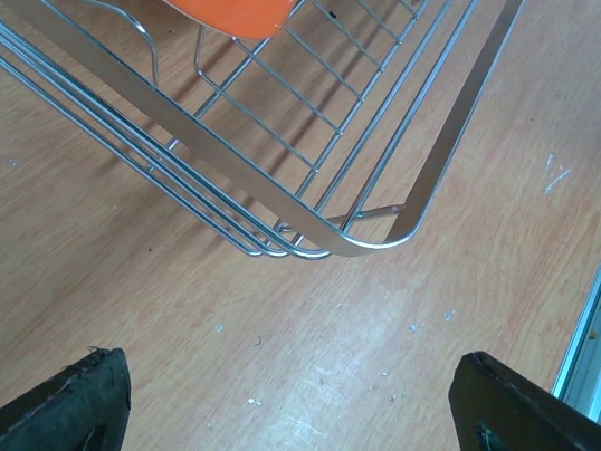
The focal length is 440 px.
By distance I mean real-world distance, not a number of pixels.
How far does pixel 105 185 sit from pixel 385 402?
18.6 cm

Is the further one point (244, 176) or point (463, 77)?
point (463, 77)

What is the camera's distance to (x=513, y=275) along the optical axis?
0.313 metres

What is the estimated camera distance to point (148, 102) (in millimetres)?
113

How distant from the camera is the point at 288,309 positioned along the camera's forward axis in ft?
0.757

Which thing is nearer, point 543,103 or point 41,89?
point 41,89

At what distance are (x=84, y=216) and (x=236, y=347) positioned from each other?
95mm

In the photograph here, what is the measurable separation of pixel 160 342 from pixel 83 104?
11.0 centimetres

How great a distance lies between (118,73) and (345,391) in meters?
0.192

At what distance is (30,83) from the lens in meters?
0.197

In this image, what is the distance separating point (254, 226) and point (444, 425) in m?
0.188

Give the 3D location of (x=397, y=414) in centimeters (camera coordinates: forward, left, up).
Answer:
(24.5, -5.4, -10.5)

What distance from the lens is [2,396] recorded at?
168mm

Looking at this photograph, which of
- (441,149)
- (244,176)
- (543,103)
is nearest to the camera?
(244,176)

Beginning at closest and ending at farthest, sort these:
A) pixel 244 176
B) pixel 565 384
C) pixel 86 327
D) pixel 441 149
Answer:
pixel 244 176 → pixel 441 149 → pixel 86 327 → pixel 565 384

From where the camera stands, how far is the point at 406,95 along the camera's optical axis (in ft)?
1.009

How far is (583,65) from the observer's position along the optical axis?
1.404 feet

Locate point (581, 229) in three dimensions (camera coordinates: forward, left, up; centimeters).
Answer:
(36.2, -23.0, -0.3)

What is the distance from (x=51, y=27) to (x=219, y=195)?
0.220 ft

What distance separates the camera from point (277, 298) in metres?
0.230

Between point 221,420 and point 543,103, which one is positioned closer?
point 221,420

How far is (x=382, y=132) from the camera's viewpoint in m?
0.290

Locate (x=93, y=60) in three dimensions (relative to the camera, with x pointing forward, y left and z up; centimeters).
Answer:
(11.0, 5.3, 4.2)
